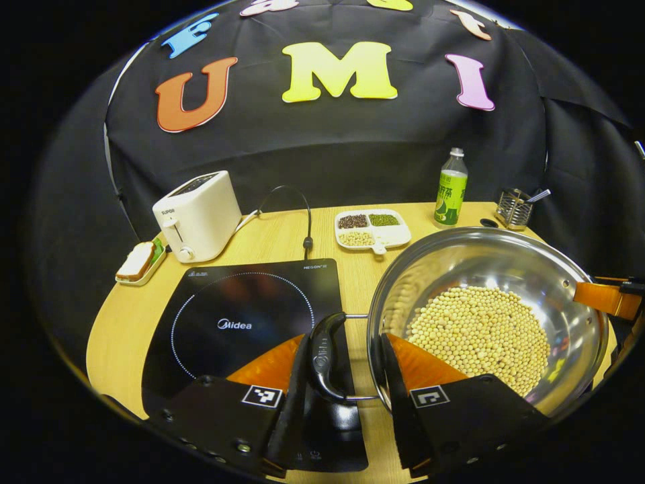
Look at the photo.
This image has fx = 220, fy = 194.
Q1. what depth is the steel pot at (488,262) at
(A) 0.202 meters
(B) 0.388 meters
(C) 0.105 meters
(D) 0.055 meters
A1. A

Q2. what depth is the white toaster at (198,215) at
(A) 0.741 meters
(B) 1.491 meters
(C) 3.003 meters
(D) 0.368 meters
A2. D

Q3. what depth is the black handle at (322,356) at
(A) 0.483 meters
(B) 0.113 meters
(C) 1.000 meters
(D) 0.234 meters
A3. B

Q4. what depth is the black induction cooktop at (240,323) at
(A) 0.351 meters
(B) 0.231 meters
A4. B

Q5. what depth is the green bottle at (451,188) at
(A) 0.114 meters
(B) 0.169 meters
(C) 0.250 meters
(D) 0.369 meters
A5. D

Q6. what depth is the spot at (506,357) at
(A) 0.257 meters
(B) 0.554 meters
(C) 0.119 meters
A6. C

